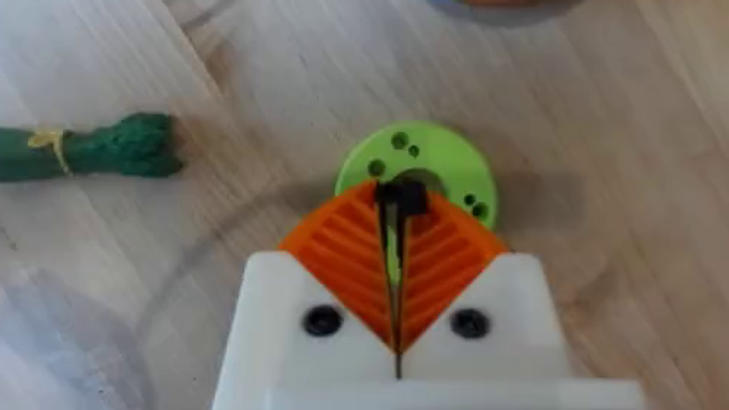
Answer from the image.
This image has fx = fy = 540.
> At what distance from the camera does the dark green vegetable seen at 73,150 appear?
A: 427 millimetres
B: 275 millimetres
B
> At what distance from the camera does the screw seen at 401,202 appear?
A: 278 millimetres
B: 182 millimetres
B
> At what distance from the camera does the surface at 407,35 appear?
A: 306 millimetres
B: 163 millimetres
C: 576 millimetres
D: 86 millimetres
A
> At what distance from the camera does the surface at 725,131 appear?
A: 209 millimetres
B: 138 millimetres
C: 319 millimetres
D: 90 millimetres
C
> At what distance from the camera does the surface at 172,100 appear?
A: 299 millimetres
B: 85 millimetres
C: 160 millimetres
A
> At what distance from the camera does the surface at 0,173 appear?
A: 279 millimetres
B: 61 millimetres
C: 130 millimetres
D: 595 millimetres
A
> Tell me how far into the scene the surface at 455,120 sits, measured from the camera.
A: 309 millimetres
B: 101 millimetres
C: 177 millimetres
A
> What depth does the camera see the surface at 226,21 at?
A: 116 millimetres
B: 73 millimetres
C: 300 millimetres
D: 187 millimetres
C
